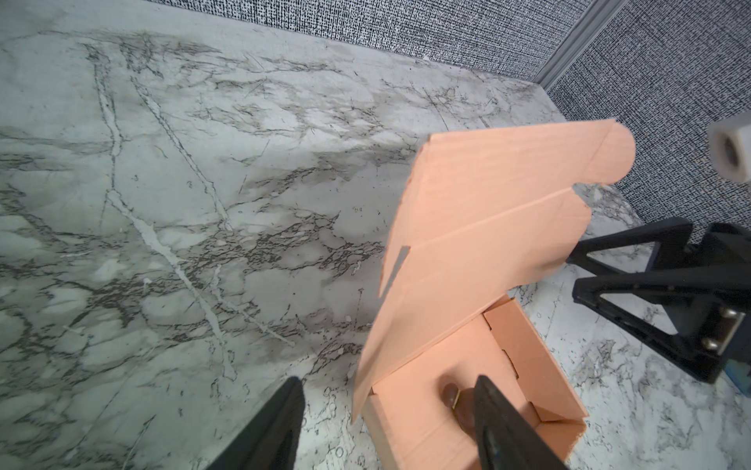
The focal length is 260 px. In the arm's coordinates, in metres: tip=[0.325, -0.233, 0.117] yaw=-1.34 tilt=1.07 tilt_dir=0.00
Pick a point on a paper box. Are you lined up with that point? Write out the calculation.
Paper box: at (491, 221)
Spot straight below the gripper: (324, 399)
Gap right in the picture ≈ 0.041 m
Gap up in the picture ≈ 0.061 m
Picture right, in the arm's axes = (cos(yaw), sin(yaw)) = (cos(-1.34), sin(-1.34)) = (0.229, -0.973)
Picture up, in the arm's axes = (-sin(yaw), cos(yaw)) = (0.973, 0.229)
Move = gap right · picture right + gap up · picture up = 0.041 · (0.229, -0.973) + 0.061 · (0.973, 0.229) = (0.069, -0.026) m
Goal = tip + move = (0.325, -0.233) + (0.069, -0.026) = (0.394, -0.259) m
Distance to move = √(0.069² + (-0.026)²) = 0.074 m
Lined up (within 0.02 m)? 0.074 ≥ 0.02, so no
